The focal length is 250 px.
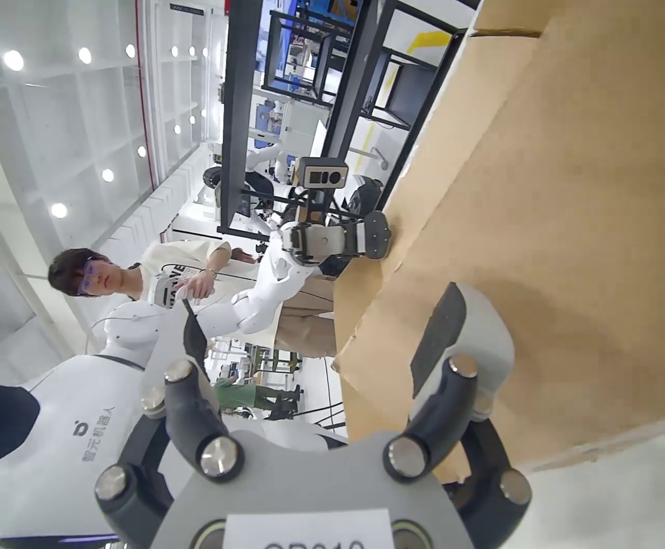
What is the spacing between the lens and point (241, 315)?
61.9 cm

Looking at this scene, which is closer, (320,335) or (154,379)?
(154,379)

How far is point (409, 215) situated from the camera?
28.8cm

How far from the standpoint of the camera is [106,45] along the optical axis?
3.112 metres

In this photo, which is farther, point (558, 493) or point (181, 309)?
point (558, 493)

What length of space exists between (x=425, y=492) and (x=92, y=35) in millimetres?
5324

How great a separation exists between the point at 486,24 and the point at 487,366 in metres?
0.269

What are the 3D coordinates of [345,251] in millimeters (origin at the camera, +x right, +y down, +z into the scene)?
(26, -32, 344)

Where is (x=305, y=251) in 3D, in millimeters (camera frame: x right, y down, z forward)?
(-28, -32, 338)

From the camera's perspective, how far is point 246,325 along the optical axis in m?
0.632

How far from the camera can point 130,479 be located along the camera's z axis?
0.200ft

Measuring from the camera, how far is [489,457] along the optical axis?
0.072 meters

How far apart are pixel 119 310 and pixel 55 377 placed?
159mm

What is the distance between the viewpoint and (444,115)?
231mm

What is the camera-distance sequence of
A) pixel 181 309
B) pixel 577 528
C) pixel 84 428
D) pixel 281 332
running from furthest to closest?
pixel 281 332 > pixel 84 428 > pixel 577 528 > pixel 181 309

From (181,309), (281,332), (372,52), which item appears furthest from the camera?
(281,332)

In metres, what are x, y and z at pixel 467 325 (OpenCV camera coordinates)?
(0.046, 0.016, 0.080)

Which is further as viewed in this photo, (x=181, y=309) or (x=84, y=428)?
(x=84, y=428)

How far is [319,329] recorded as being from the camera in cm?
97.9

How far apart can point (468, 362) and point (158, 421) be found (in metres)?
0.096

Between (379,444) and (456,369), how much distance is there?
3.1 centimetres

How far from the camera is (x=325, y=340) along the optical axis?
3.245ft

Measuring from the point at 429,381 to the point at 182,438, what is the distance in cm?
7.1
